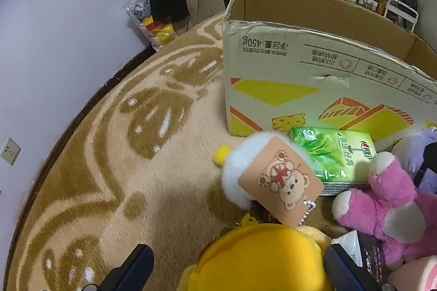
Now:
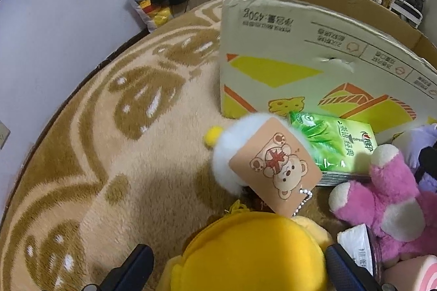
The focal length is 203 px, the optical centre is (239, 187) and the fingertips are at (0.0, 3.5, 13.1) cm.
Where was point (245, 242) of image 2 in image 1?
[255, 250]
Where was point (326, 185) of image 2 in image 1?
[329, 195]
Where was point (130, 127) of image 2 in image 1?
[143, 147]
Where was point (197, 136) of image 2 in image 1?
[207, 155]
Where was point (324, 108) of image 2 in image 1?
[324, 122]
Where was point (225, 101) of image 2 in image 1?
[231, 121]
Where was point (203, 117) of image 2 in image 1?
[212, 136]
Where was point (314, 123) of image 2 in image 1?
[315, 137]
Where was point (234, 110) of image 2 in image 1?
[240, 129]
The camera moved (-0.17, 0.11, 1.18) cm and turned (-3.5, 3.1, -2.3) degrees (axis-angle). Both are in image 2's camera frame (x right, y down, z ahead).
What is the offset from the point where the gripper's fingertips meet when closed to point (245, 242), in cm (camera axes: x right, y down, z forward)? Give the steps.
In image 1: (255, 250)
Lens distortion: small
Corrected for the turn = (255, 250) rotated by (3.5, -3.1, 2.3) degrees = (242, 237)
Parallax in y = 237 − 242 = -5 px, too small to triangulate
Estimated depth ≈ 9.2 cm
Right of the camera = (x − centre x) × depth ÷ focal length = (245 − 239) × 9.2 ÷ 203 = 0.3 cm
Down from the camera = (y − centre y) × depth ÷ focal length = (242 − 187) × 9.2 ÷ 203 = 2.5 cm
Offset = (right, down, depth) − fingertips = (0.3, 2.5, 9.2) − (0.0, 3.5, 13.1) = (0.3, -1.0, -3.9) cm
Is that point where the fingertips would close? no
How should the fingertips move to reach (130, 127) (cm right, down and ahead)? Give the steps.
In image 1: (143, 147)
Lens distortion: too large to triangulate
Estimated depth ≈ 17.0 cm
Right of the camera ≈ -10.5 cm
Down from the camera ≈ -5.8 cm
Offset = (right, down, depth) − fingertips = (-10.5, -5.8, 17.0) − (0.0, 3.5, 13.1) = (-10.5, -9.3, 3.9) cm
Is that point where the fingertips would close? no
